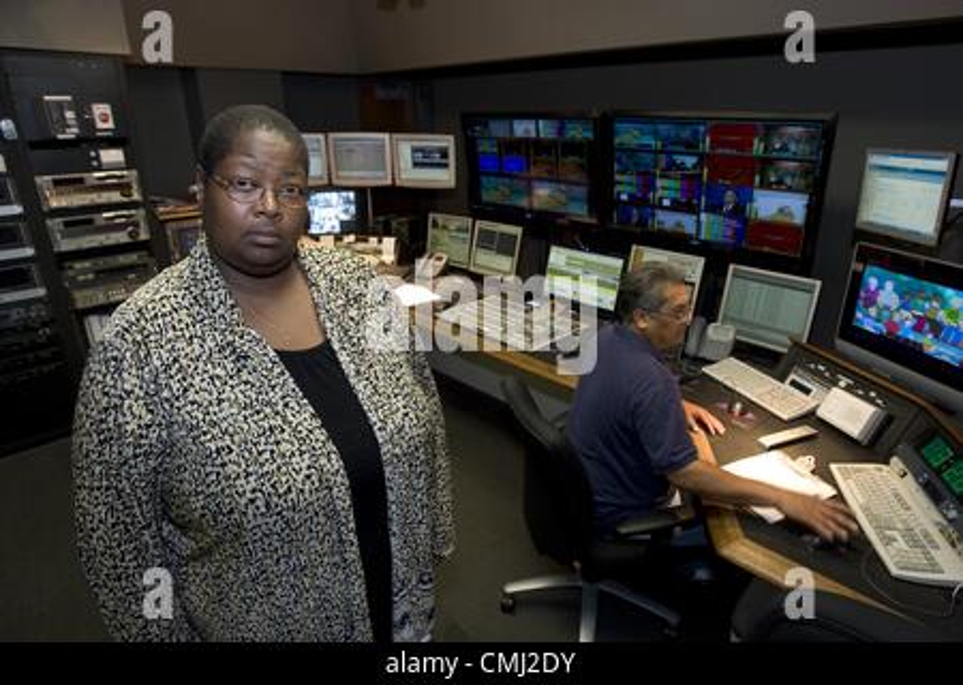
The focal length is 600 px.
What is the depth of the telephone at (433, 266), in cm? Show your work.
Edge pixels: (414, 265), (446, 265)
Actual span parallel to the image plane ≈ 17.4 cm
Span in pixels = 446 − 414 = 32 px
Distance = focal length × actual span ÷ span in pixels = 600 × 17.4 ÷ 32 = 326.2 cm
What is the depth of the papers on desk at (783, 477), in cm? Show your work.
Edge pixels: (722, 466), (836, 492)
Actual span parallel to the image plane ≈ 30.5 cm
Span in pixels = √((836 − 722)² + (492 − 466)²) = 117 px
Distance = focal length × actual span ÷ span in pixels = 600 × 30.5 ÷ 117 = 156.4 cm
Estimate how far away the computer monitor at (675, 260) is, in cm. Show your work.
Edge pixels: (628, 265), (701, 281)
Actual span parallel to the image plane ≈ 29.5 cm
Span in pixels = √((701 − 628)² + (281 − 265)²) = 75 px
Distance = focal length × actual span ÷ span in pixels = 600 × 29.5 ÷ 75 = 236.0 cm
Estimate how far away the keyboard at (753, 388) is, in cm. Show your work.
Edge pixels: (712, 364), (807, 414)
Actual span parallel to the image plane ≈ 35.2 cm
Span in pixels = √((807 − 712)² + (414 − 364)²) = 107 px
Distance = focal length × actual span ÷ span in pixels = 600 × 35.2 ÷ 107 = 197.4 cm
